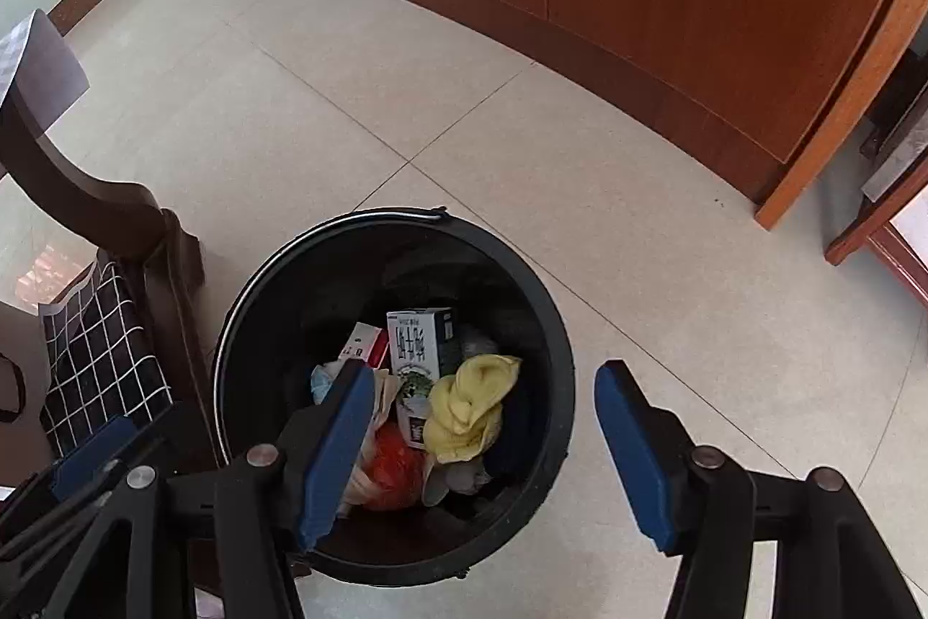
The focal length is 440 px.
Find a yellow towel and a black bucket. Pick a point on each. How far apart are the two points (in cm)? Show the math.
Yellow towel: pixel (463, 424), depth ≈ 31.1 cm
Black bucket: pixel (363, 265), depth ≈ 33.9 cm
Gap in the image plane ≈ 14.2 cm
Depth gap = 33.9 − 31.1 = 2.8 cm
Total distance = √(gap in the image plane² + depth gap²) = √(14.2² + 2.8²) = 14.5 cm
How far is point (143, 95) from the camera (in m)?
0.828
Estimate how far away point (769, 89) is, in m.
0.386
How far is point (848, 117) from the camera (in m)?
0.313
